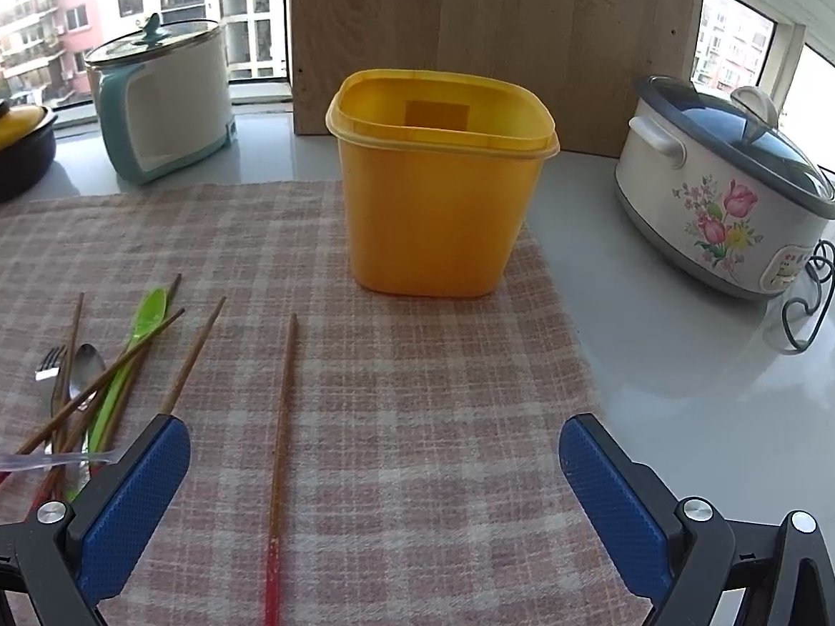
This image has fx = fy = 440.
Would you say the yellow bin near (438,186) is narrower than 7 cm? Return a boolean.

False

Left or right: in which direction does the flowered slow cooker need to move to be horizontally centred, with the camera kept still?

Left.

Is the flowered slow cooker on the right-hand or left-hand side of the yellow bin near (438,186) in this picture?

Right.

